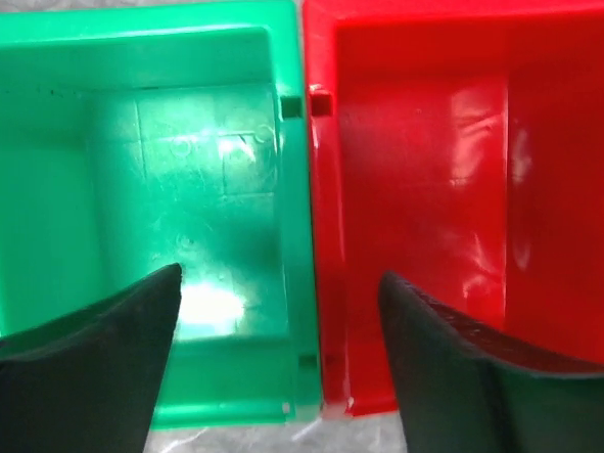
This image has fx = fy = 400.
The spot at (297, 451) appears at a camera distance of 23.5cm.
Between the spot at (435, 131) and the spot at (117, 15), the one closer to the camera is the spot at (117, 15).
Of the spot at (56, 366) and the spot at (64, 28), the one farther from the camera is the spot at (64, 28).
The camera depth at the spot at (321, 256) is 13.7cm.
From the viewpoint of this photo, the spot at (240, 38) is 13.5cm away.
